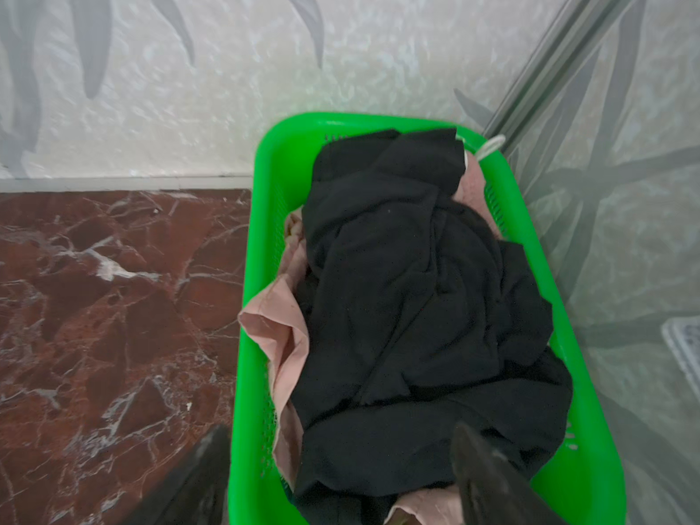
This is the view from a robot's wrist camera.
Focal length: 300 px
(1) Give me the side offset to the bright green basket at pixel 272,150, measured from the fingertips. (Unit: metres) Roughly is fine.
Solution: Left by 0.06 m.
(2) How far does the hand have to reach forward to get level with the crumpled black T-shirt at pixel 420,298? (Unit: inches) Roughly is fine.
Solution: 5 in.
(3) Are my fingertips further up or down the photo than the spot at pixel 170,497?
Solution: Up.
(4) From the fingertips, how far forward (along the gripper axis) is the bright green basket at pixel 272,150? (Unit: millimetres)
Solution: 252 mm.
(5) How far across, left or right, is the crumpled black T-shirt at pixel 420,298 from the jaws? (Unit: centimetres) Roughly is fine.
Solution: Right by 6 cm.
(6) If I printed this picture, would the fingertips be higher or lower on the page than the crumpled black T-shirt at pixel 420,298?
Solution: Lower.
